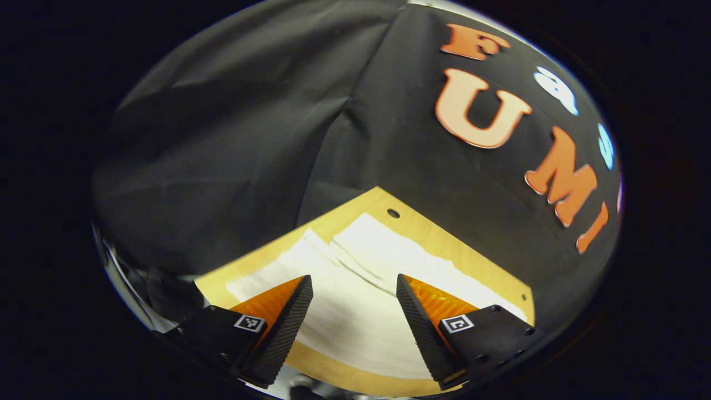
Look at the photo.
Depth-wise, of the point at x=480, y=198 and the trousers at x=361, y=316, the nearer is the trousers at x=361, y=316.
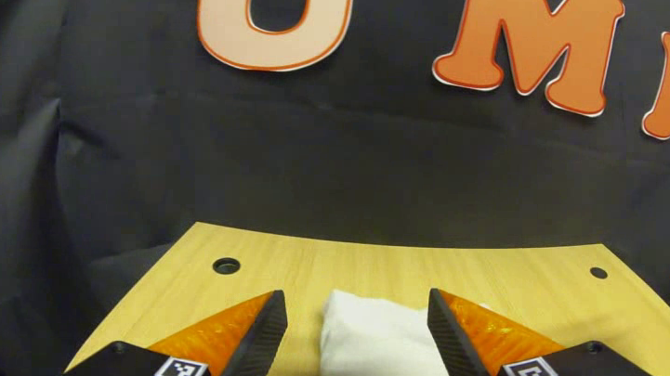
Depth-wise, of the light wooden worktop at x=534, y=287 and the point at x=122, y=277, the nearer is the light wooden worktop at x=534, y=287.
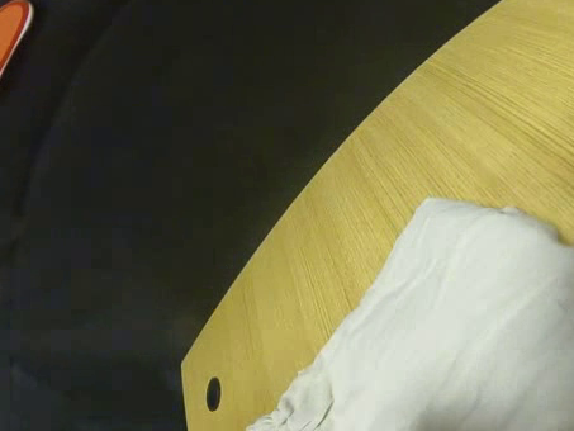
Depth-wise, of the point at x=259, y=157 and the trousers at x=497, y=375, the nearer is the trousers at x=497, y=375.
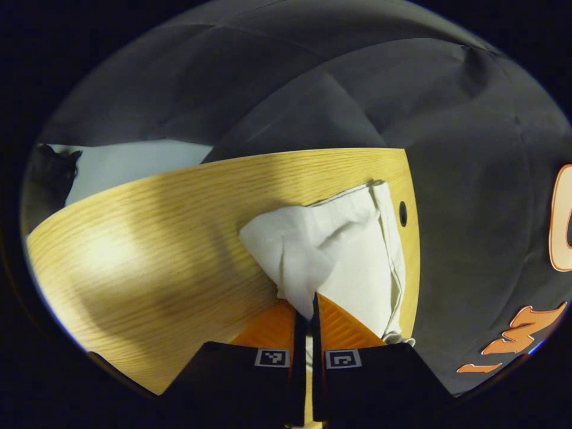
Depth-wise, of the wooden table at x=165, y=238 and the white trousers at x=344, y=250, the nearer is the wooden table.
